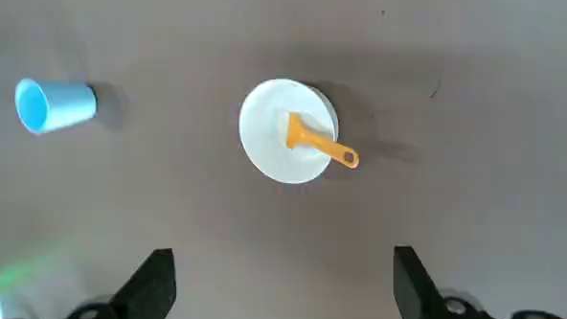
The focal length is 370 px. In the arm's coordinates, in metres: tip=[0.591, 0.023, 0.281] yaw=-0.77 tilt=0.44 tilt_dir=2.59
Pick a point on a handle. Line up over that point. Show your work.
Handle: at (341, 153)
Where the gripper would land: (406, 120)
Error right in the image ≈ -0.053 m
Error up in the image ≈ -0.026 m
Image right, in the arm's axes = (cos(yaw), sin(yaw)) = (cos(-0.77), sin(-0.77)) = (0.718, -0.696)
Image up, in the arm's axes = (-sin(yaw), cos(yaw)) = (0.696, 0.718)
Move = error right × image right + error up × image up = -0.053 × (0.718, -0.696) + (-0.026) × (0.696, 0.718) = (-0.056, 0.018) m
Goal = tip + move = (0.591, 0.023) + (-0.056, 0.018) = (0.535, 0.041) m
Length of the move = √((-0.056)² + 0.018²) = 0.059 m
Lined up to begin with (within 0.02 m)? 0.059 ≥ 0.02, so no
